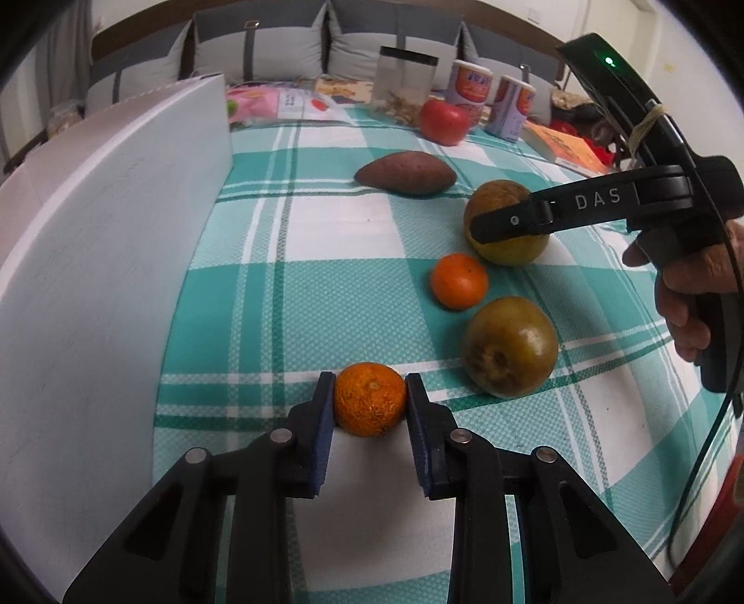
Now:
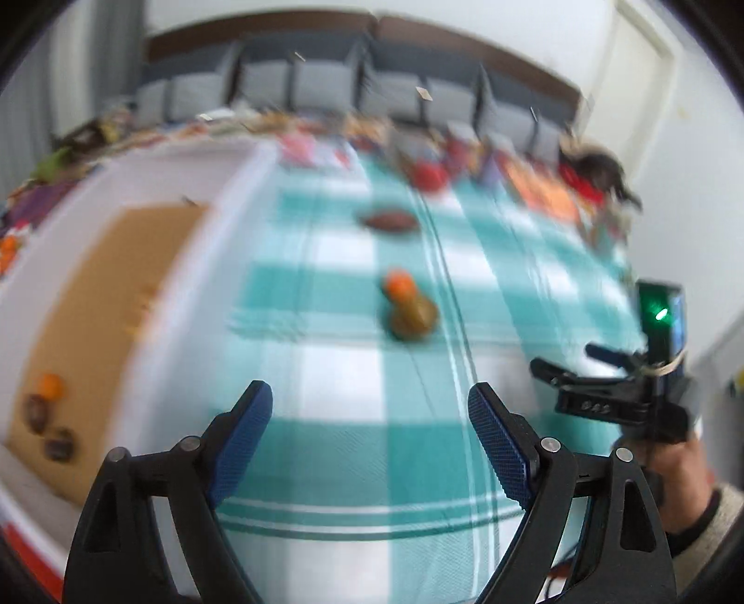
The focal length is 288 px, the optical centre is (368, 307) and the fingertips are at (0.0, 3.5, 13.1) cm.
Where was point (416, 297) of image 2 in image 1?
[489, 296]
